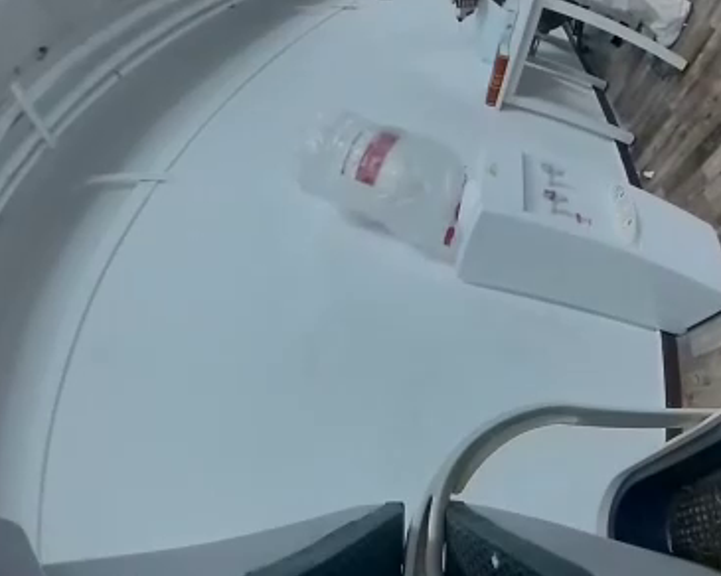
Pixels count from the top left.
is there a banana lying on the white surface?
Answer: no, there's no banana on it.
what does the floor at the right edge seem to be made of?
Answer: it looks like wood or wood-look planks.
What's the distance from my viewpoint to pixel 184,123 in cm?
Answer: 146.2
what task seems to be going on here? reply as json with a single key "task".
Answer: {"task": "probably reaching toward or handling the clear plastic item on the white surface"}
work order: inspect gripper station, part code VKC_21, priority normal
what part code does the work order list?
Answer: the work order lists part code VKC_21.
